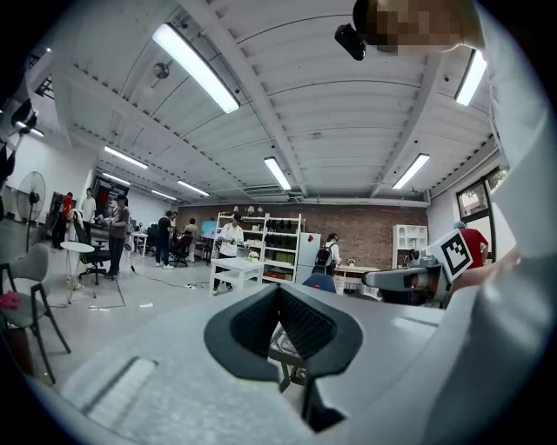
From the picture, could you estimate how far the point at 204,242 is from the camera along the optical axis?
5.109 meters

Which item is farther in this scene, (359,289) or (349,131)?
(359,289)

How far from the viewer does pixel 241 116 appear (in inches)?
65.12

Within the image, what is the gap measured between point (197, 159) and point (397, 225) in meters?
5.331

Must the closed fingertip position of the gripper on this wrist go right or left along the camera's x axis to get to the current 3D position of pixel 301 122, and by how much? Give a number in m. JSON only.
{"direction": "right", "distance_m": 0.358}

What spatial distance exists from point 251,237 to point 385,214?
441.5 centimetres

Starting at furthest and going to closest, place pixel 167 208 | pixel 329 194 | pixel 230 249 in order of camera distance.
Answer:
pixel 167 208
pixel 329 194
pixel 230 249

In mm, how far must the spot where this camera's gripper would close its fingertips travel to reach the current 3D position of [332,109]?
2104

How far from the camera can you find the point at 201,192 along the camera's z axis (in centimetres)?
407.3

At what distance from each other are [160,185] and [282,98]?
5869mm

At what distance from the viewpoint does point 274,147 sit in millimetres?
2312

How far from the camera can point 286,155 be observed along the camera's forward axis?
2253 mm

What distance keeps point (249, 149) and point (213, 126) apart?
812mm

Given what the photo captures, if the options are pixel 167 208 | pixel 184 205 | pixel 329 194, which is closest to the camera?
pixel 329 194

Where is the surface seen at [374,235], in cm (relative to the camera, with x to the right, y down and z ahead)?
(282.3, 50.3, 326.4)

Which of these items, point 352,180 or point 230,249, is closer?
point 230,249

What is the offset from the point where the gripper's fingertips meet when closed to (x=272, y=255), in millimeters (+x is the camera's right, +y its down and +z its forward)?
(-149, 1090, 3886)

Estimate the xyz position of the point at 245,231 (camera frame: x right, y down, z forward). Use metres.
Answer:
(-1.010, 0.416, 4.107)

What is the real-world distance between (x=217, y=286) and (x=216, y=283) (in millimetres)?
67

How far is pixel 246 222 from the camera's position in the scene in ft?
15.880

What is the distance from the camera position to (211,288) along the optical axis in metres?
1.747

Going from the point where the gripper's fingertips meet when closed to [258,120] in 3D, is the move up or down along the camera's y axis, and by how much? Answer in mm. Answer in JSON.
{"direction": "up", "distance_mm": 1565}

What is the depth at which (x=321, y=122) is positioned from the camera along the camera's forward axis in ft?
5.296

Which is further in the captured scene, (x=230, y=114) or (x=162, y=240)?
(x=162, y=240)

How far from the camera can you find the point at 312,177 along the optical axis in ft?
10.756

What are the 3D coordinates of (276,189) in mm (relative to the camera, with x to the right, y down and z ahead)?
(-30, -863, 3719)

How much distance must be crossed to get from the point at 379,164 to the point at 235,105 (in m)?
2.843
